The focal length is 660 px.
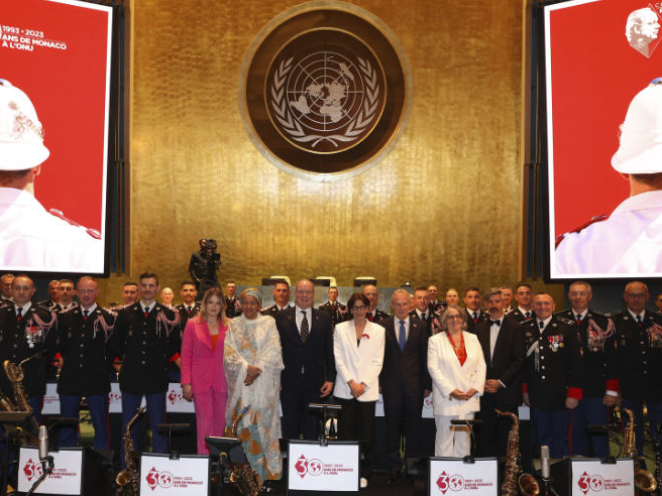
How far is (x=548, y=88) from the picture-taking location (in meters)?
9.86

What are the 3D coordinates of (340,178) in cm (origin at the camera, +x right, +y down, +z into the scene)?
(17, -121, 1159)

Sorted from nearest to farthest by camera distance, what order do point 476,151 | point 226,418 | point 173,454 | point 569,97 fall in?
point 173,454
point 226,418
point 569,97
point 476,151

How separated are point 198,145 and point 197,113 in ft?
1.82

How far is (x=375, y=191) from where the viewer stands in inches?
455

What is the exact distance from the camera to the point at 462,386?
5365 millimetres

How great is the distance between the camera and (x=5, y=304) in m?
6.18

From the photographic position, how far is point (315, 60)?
11454 mm

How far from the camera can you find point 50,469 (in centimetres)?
408

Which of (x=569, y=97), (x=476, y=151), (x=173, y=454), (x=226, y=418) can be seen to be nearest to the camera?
(x=173, y=454)

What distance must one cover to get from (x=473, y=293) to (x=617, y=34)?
4.57 m

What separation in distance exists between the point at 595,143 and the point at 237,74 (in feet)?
19.4

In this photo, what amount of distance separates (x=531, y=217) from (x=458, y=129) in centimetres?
195

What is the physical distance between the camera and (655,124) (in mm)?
8928

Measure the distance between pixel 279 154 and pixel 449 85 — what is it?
318cm

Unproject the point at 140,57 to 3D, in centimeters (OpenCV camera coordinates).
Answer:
(-325, -325, 1136)

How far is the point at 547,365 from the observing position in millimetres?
5484

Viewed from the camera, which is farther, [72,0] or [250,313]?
[72,0]

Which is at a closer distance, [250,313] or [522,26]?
[250,313]

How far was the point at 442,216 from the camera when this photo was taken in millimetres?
11496

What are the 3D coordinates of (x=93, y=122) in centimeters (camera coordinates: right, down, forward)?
(-368, -194, 1028)

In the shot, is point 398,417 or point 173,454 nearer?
point 173,454

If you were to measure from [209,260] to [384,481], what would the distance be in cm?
524
